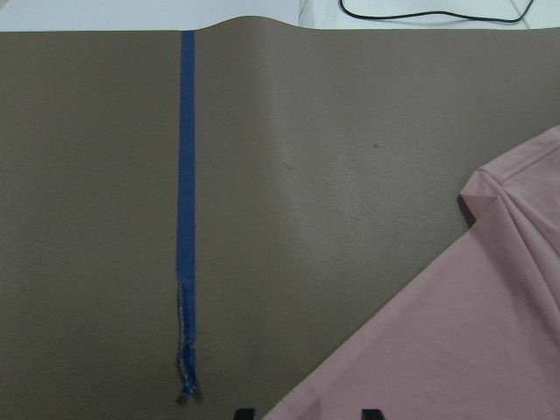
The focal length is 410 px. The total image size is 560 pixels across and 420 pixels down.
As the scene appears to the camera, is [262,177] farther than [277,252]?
Yes

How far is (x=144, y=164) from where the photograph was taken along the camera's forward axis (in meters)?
0.244

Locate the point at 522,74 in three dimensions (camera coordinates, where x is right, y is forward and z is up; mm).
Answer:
(184, 308, 105)

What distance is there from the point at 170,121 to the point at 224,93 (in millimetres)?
43

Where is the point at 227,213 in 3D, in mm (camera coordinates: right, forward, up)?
(-30, 232, 0)

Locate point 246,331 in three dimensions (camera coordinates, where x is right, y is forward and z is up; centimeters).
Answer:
(-1.7, 20.0, -5.8)

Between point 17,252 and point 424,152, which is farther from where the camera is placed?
point 424,152

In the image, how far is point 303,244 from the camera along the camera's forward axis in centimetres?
22.5

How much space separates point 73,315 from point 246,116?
0.506 feet

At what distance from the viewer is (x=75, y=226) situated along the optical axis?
222 mm

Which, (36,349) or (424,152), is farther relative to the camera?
(424,152)

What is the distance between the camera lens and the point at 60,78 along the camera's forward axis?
0.275 m

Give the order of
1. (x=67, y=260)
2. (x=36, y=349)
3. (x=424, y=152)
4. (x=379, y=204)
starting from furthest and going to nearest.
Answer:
(x=424, y=152), (x=379, y=204), (x=67, y=260), (x=36, y=349)

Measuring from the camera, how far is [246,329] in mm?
200

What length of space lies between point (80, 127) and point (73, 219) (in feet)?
0.217

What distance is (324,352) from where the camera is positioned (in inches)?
7.77

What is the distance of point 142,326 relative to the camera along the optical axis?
7.77 inches

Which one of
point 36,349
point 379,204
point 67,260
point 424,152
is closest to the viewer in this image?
point 36,349

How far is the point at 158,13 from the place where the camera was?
0.461 m

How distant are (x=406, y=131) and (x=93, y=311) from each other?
0.709 ft

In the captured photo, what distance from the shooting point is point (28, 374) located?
0.603ft

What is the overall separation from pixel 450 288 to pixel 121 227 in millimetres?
181

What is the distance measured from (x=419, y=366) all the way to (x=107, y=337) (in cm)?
15.1
